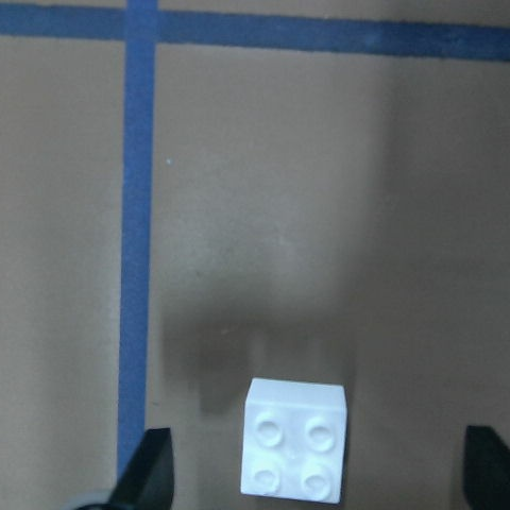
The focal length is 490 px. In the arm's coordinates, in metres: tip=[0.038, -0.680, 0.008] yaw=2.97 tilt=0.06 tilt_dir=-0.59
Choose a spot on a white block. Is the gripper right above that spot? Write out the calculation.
White block: at (295, 420)
Going straight down, the gripper lands at: (321, 433)
Offset right in the image ≈ -0.008 m
Offset up in the image ≈ 0.007 m
Image right, in the arm's axes = (cos(yaw), sin(yaw)) = (cos(2.97), sin(2.97)) = (-0.985, 0.171)
Image up, in the arm's axes = (-sin(yaw), cos(yaw)) = (-0.171, -0.985)
Move = offset right × image right + offset up × image up = -0.008 × (-0.985, 0.171) + 0.007 × (-0.171, -0.985) = (0.007, -0.008) m
Target = tip + move = (0.038, -0.680) + (0.007, -0.008) = (0.045, -0.688) m
Length of the move = √(0.007² + (-0.008)²) = 0.011 m
Lined up (within 0.02 m)? 0.011 < 0.02, so yes
